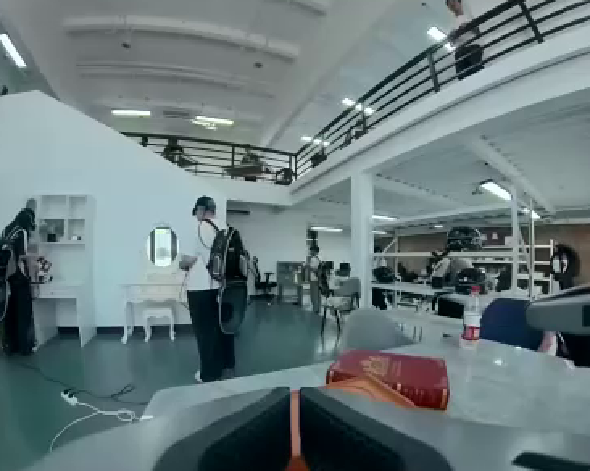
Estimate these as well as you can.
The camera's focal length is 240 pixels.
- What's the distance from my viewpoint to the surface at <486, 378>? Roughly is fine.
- It's roughly 48 centimeters from the lens.
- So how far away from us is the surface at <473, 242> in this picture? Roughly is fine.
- It's roughly 212 centimeters from the lens.
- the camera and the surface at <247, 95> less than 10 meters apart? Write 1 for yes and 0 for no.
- 1
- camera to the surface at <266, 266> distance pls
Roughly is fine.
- The camera is 622 centimeters from the surface at <266, 266>.
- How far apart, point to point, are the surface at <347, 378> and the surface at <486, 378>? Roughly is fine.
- I get 40 centimeters.
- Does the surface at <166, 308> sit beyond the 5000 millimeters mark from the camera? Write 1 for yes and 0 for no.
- 0
